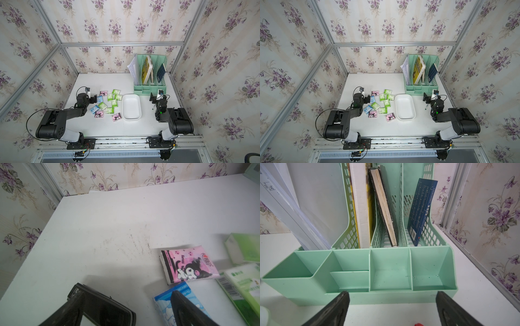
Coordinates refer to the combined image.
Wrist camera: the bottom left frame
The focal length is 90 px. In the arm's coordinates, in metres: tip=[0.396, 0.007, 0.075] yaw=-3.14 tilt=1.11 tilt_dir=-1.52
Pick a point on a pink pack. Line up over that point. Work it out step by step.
Pink pack: pixel (188, 267)
Going straight down, the gripper lands at: (132, 302)
Error right in the image ~ 0.093 m
Error up in the image ~ 0.041 m
Image right, in the arm's axes = (cos(yaw), sin(yaw)) = (cos(-3.14), sin(-3.14)) = (-1.000, -0.002)
Image up, in the arm's axes = (-sin(yaw), cos(yaw)) = (0.002, -1.000)
Move = error right * image right + error up * image up = 0.093 * (-1.000, -0.002) + 0.041 * (0.002, -1.000) = (-0.093, -0.041) m
Target = tip + move = (0.396, 0.007) + (-0.093, -0.041) = (0.303, -0.034) m
Length of the move = sqrt((-0.093)**2 + (-0.041)**2) = 0.102 m
Lined up already (within 0.02 m)? 0.102 >= 0.02, so no
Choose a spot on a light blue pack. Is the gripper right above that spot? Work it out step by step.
Light blue pack: pixel (162, 302)
Going straight down, the gripper lands at: (132, 302)
Error right in the image ~ 0.043 m
Error up in the image ~ -0.003 m
Image right, in the arm's axes = (cos(yaw), sin(yaw)) = (cos(-3.14), sin(-3.14)) = (-1.000, -0.002)
Image up, in the arm's axes = (-sin(yaw), cos(yaw)) = (0.002, -1.000)
Move = error right * image right + error up * image up = 0.043 * (-1.000, -0.002) + (-0.003) * (0.002, -1.000) = (-0.043, 0.003) m
Target = tip + move = (0.396, 0.007) + (-0.043, 0.003) = (0.353, 0.010) m
Length of the move = sqrt((-0.043)**2 + 0.003**2) = 0.043 m
Lined up (within 0.02 m)? 0.043 >= 0.02, so no
